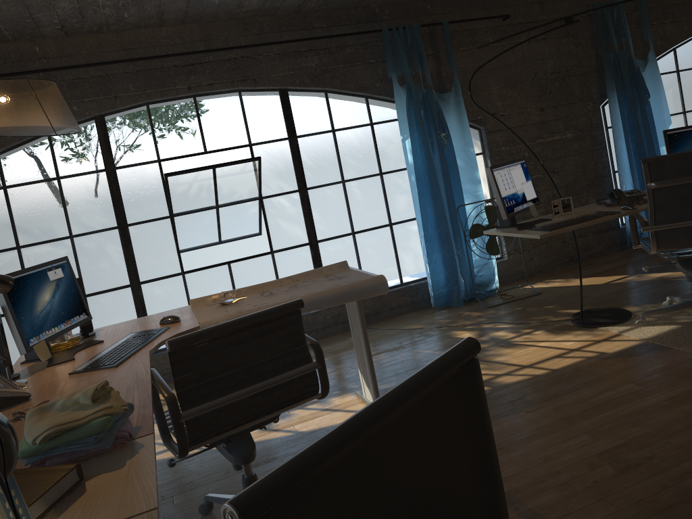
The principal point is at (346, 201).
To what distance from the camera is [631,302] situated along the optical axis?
160 inches

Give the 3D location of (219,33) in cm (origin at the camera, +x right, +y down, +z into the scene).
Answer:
(-94, -125, 443)

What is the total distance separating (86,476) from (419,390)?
3.04 ft

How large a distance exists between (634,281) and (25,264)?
17.9 meters

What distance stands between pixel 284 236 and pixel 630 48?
1217 centimetres

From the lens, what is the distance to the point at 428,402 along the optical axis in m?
0.76

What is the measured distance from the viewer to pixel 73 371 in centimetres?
216

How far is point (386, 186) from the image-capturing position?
52.2 feet

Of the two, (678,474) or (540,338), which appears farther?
(540,338)

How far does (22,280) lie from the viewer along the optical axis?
2.37 meters

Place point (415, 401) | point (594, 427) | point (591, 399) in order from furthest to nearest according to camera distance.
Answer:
point (591, 399) → point (594, 427) → point (415, 401)

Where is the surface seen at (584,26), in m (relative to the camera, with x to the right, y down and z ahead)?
(2.20, -1.62, 5.51)

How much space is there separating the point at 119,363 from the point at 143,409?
58 cm

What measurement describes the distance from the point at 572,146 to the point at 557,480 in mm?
3825

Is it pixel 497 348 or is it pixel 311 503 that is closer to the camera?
pixel 311 503

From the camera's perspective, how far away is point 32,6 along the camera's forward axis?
3400 mm

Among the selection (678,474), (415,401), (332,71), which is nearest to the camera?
(415,401)

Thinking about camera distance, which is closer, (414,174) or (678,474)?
(678,474)

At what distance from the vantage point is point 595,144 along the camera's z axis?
5.54 m

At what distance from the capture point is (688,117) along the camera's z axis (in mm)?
8713

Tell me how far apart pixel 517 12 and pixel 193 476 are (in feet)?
14.6

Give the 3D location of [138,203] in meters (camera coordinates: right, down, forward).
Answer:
(-6.39, 0.07, 18.39)

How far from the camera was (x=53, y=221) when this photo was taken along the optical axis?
18.6m
